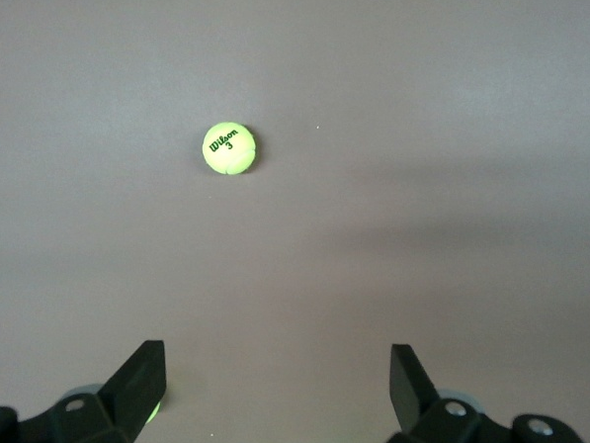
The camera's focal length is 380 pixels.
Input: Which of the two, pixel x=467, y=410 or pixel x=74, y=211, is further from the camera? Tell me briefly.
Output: Of the two, pixel x=467, y=410 and pixel x=74, y=211, the farther is pixel x=74, y=211.
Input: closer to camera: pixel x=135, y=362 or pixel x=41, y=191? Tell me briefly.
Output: Between pixel x=135, y=362 and pixel x=41, y=191, the one that comes first in depth is pixel x=135, y=362.
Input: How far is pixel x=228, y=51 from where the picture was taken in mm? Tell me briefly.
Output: Pixel x=228, y=51 is at a depth of 516 mm.
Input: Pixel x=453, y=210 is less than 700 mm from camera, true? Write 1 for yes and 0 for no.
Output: 1
